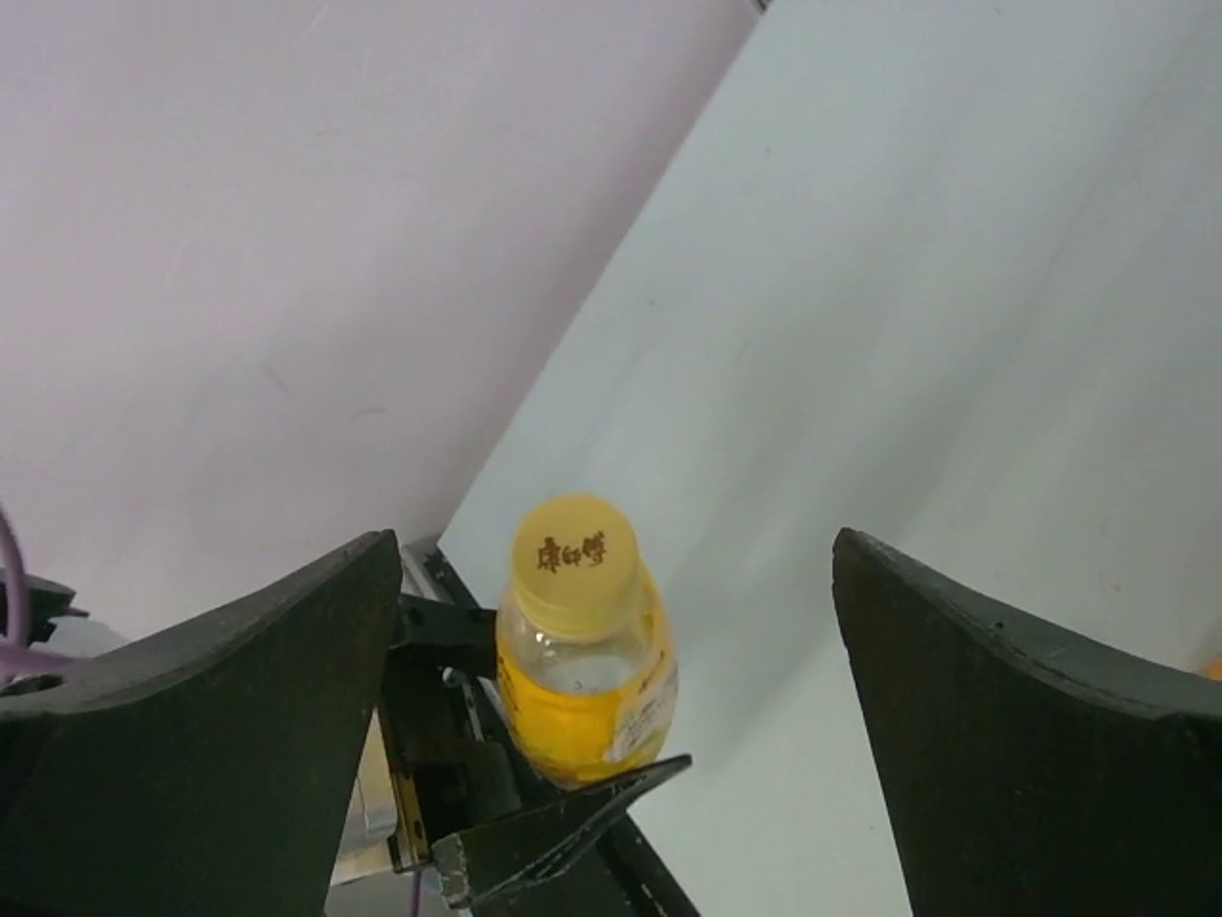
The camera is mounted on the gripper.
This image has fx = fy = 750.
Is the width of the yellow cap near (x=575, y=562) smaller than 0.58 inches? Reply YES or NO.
NO

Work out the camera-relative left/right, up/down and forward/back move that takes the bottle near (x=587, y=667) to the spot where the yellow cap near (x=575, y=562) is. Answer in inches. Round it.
0 to the left, 1 up and 1 back

